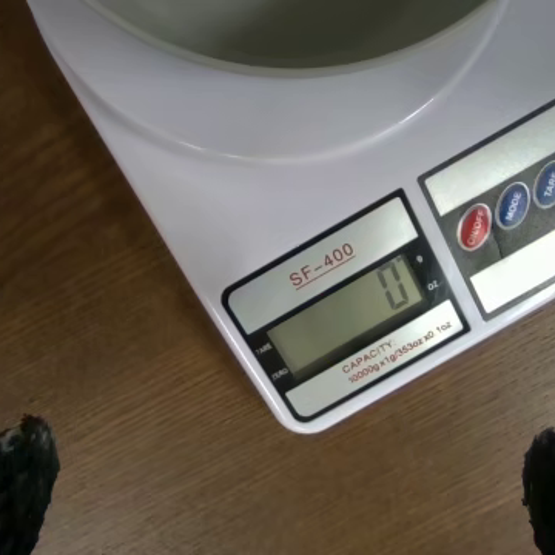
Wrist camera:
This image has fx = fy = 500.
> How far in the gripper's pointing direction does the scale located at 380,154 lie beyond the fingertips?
About 8.8 cm, forward only.
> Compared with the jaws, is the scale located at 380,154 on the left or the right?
Right, I think.
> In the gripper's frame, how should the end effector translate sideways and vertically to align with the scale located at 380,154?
The gripper should go 2.6 cm right and 3.8 cm up.
